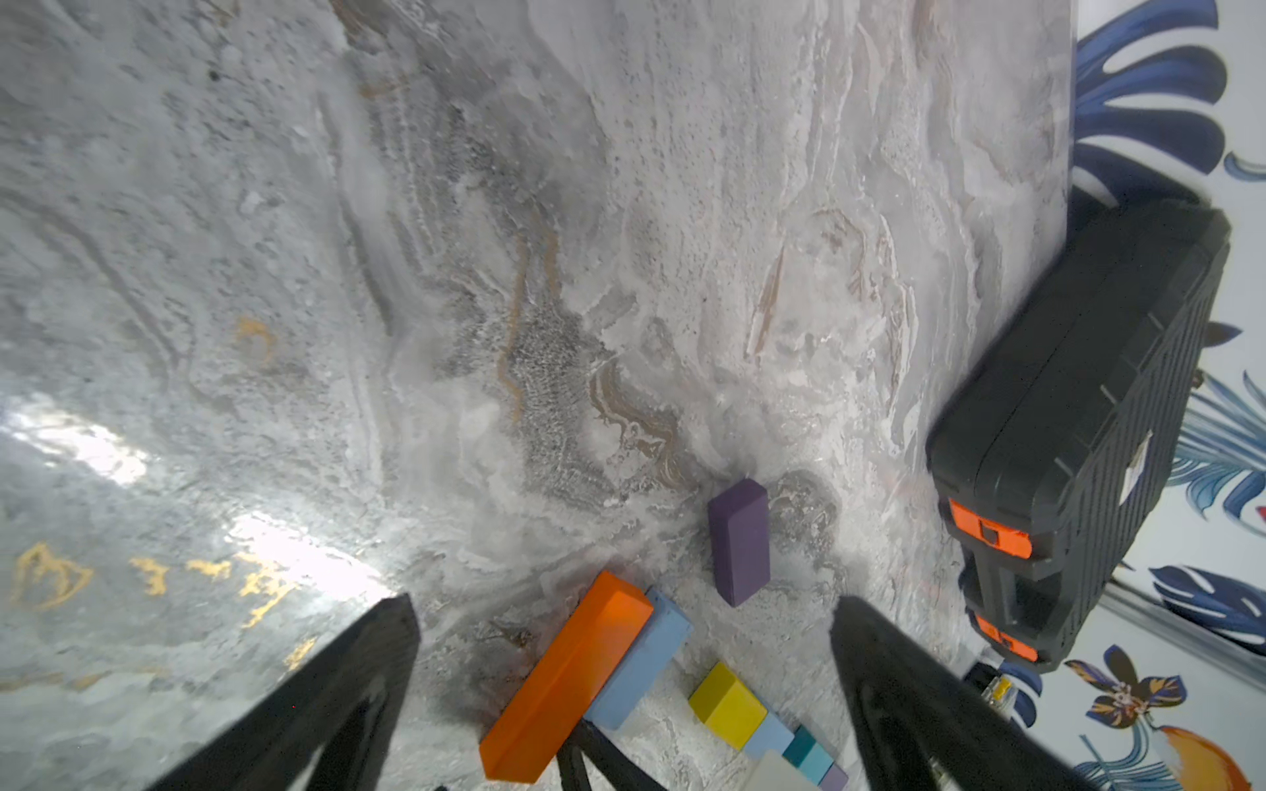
How far should the jaws open to grab the purple block seen at (740, 542)? Round it.
Answer:
About 3cm, judging by the image.
what's the real distance the purple block seen at (740, 542) to the yellow block seen at (728, 703)
Round it.
Answer:
About 11cm apart.
What is the depth value of the yellow block seen at (728, 703)? Round it.
Answer:
I'd estimate 26cm.
How long do you think the purple block seen at (740, 542) is? Round it.
Answer:
Roughly 6cm at its longest.
